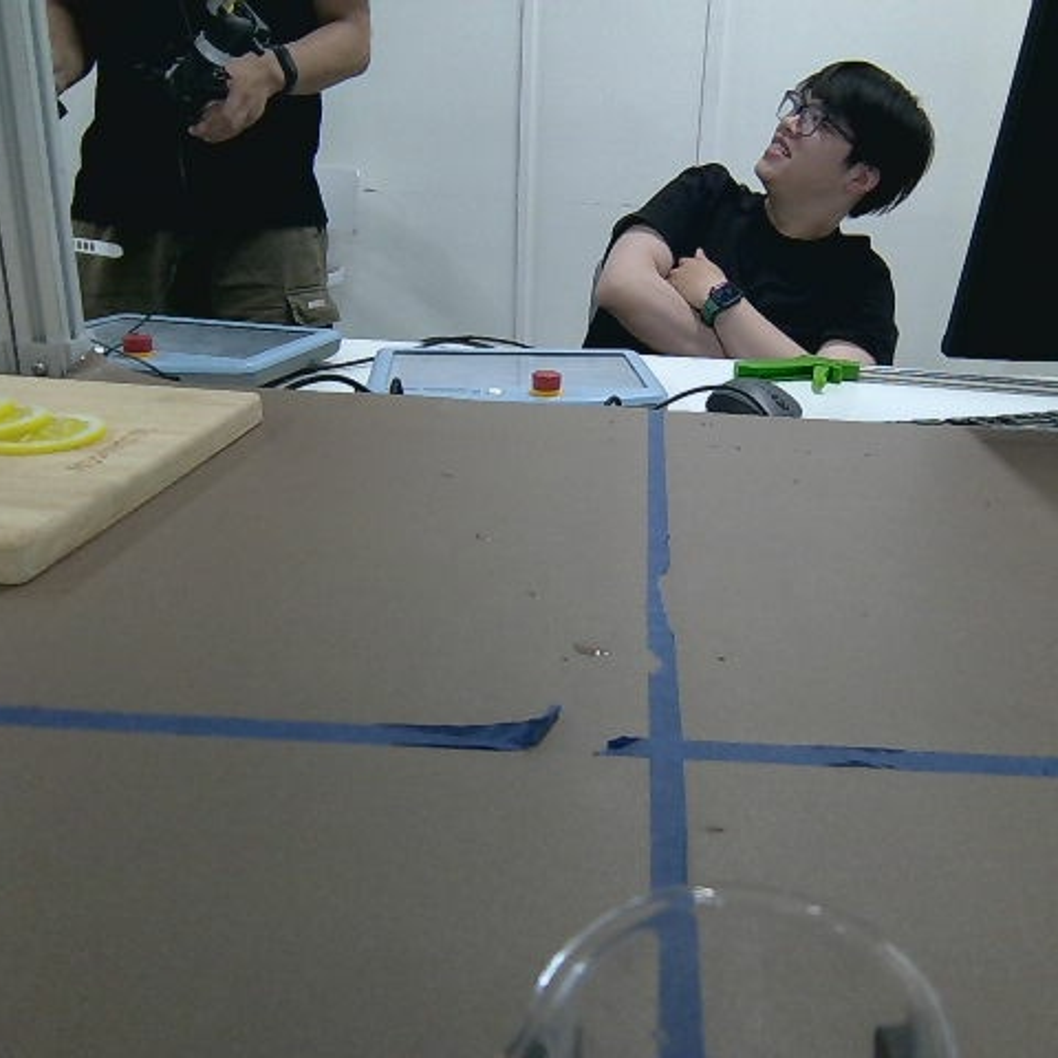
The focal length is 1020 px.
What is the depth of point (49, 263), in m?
0.614
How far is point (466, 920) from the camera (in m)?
0.236
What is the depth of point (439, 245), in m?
2.470
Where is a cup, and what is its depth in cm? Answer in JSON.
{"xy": [691, 970], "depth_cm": 22.2}
